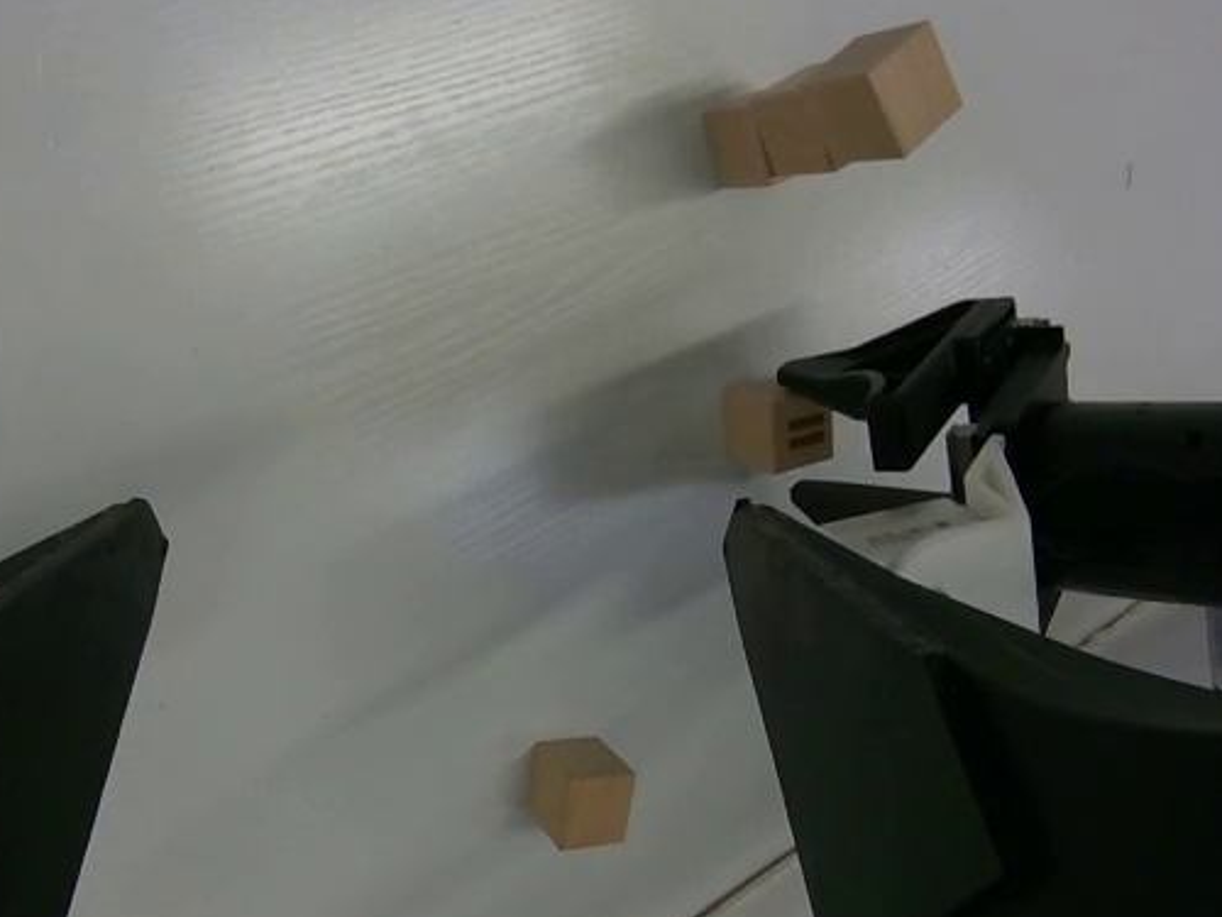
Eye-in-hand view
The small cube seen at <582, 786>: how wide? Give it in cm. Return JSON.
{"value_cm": 4.1}
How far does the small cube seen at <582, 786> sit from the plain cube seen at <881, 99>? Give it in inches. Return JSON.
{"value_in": 10.2}
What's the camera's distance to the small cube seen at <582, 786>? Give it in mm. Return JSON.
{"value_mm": 360}
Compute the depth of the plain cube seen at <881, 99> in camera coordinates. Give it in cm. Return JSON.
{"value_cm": 28.3}
